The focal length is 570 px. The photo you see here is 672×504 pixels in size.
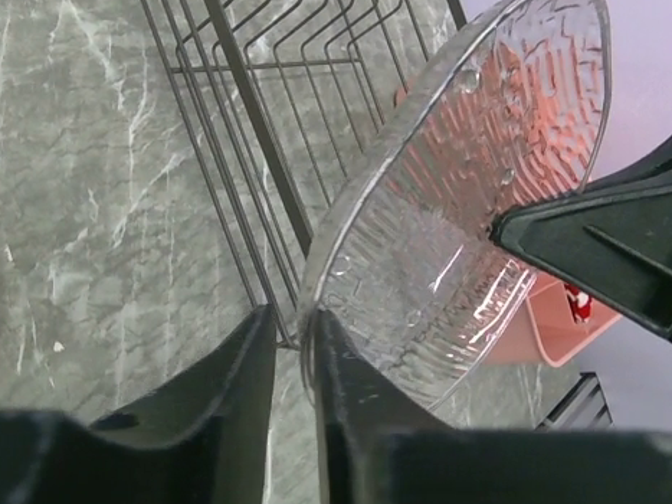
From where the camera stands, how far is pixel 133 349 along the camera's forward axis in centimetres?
32.6

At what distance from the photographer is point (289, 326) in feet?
1.351

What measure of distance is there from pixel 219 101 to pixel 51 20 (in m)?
0.120

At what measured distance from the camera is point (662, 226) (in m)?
0.228

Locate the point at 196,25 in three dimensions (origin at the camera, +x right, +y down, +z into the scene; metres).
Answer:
(-0.103, -0.168, 0.412)

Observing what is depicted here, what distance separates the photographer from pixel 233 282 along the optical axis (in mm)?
385

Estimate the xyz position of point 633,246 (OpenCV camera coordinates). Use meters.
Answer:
(0.120, -0.002, 0.230)

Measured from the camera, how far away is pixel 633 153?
66.3cm

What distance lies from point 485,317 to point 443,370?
30 mm

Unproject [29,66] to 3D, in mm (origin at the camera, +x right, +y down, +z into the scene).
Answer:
(-177, -107, 317)

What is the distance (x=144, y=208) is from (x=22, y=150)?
76 millimetres

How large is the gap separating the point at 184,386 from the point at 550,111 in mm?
178

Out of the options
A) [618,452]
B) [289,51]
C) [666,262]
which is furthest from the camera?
[289,51]

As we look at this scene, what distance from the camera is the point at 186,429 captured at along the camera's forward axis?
0.070 meters

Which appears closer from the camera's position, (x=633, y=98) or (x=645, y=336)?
(x=633, y=98)

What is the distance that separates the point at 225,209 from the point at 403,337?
212 millimetres

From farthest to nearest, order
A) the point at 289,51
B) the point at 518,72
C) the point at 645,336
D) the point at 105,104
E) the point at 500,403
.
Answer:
the point at 645,336
the point at 500,403
the point at 289,51
the point at 105,104
the point at 518,72

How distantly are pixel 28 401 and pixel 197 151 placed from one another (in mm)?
190

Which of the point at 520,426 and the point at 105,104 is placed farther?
the point at 520,426

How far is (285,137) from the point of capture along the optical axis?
449 mm

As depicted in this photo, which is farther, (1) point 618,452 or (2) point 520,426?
(2) point 520,426

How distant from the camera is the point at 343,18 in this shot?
53.9 cm

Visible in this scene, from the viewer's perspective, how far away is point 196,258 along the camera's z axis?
0.369 metres
